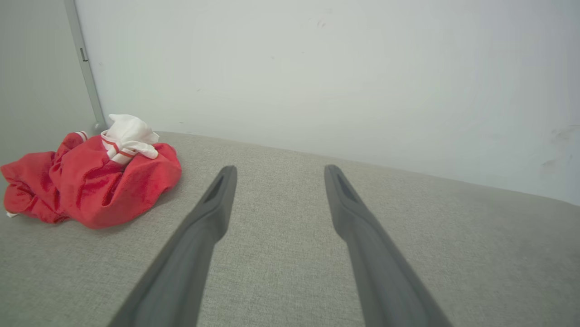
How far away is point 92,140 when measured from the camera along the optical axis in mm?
310

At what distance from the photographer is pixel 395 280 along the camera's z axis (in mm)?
56

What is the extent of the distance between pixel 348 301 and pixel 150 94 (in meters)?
0.735

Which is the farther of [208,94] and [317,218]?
[208,94]

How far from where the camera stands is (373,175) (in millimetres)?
428

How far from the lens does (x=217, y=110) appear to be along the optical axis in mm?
661

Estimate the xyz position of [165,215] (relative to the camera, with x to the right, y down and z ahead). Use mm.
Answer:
(-153, 73, 270)

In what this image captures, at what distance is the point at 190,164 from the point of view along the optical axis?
14.73 inches

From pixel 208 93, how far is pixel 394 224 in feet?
1.892

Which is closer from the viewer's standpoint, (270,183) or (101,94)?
(270,183)

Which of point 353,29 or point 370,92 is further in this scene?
point 370,92

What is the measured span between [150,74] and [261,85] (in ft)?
1.085

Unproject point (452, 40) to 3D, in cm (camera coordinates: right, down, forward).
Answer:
(38.6, -27.5, 51.2)

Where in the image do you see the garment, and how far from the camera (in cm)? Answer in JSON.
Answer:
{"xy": [91, 182], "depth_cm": 22.7}

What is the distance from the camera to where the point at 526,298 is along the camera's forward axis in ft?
0.766

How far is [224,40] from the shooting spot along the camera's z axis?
569mm

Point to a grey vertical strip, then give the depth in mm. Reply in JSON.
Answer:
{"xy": [86, 67], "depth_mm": 621}

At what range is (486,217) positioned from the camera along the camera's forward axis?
353 mm

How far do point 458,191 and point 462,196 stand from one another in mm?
20
